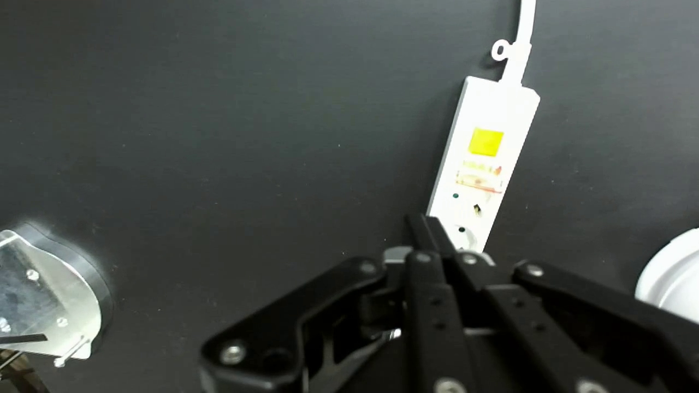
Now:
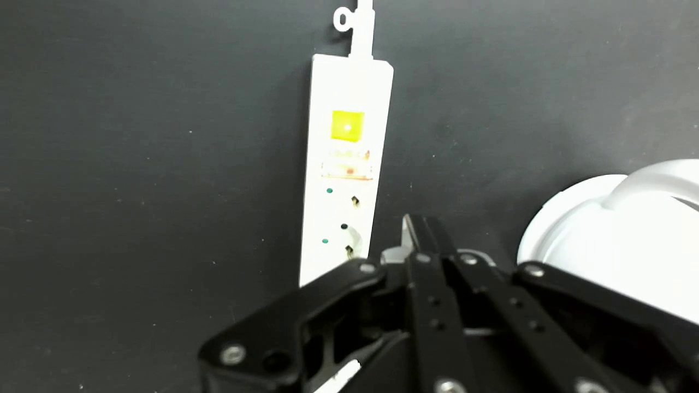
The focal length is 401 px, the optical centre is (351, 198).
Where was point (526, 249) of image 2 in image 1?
[646, 283]
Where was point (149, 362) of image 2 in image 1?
hidden
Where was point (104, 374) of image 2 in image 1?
hidden
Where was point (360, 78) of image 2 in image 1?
[506, 102]
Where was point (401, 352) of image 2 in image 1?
on the gripper
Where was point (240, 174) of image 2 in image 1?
[382, 168]
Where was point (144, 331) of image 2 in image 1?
hidden
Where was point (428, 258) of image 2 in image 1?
on the gripper
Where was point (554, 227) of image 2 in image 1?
[679, 270]
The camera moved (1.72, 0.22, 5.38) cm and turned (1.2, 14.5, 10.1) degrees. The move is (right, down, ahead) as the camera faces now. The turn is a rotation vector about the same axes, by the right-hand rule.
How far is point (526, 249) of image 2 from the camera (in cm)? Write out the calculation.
Same point in image 1: (646, 283)
Lens distortion: small
Without the rotation = (646, 283) rotated by (-1.2, -14.5, -10.1) degrees = (522, 242)
Disparity in y = 242 - 249 = -7 px, too small to triangulate
Estimated depth ≈ 34.6 cm
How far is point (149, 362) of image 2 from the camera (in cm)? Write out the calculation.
Same point in image 1: hidden, so can't triangulate
Estimated depth ≈ 37.2 cm
